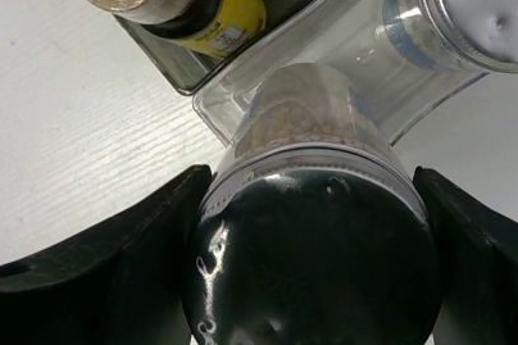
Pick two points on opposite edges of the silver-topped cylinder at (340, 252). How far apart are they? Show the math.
Actual size ≈ 5.3 cm
Edge pixels: (209, 187), (440, 303)
Size in the image = √((440 - 209)² + (303 - 187)²) = 258 px
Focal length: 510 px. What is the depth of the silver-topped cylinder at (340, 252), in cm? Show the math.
Depth = focal length × actual size / size in the image = 510 × 5.3 / 258 = 10.5 cm
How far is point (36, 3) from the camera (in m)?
0.296
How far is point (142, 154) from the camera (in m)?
0.298
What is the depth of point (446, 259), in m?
0.109
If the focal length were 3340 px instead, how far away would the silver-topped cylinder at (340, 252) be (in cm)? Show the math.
Depth = focal length × actual size / size in the image = 3340 × 5.3 / 258 = 68.6 cm
